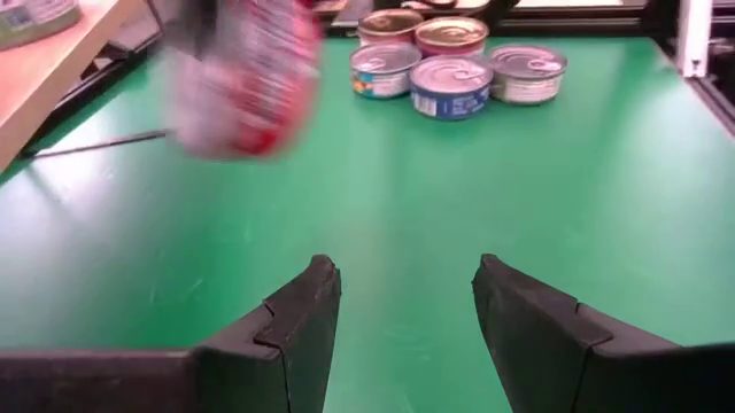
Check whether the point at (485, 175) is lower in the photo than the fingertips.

No.

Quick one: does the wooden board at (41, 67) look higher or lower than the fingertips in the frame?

In the frame, the wooden board at (41, 67) appears higher than the fingertips.

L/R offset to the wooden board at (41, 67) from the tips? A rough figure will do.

The side offset from the fingertips to the wooden board at (41, 67) works out to 0.18 meters to the left.

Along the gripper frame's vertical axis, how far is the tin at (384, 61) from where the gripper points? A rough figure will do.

The TCP, moving up or down in the tool frame to center on the tin at (384, 61), needs to go 0.07 meters up.

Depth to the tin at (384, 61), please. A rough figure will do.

The range from the camera to the tin at (384, 61) is 0.42 meters.

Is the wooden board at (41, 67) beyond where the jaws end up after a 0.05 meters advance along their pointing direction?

Yes

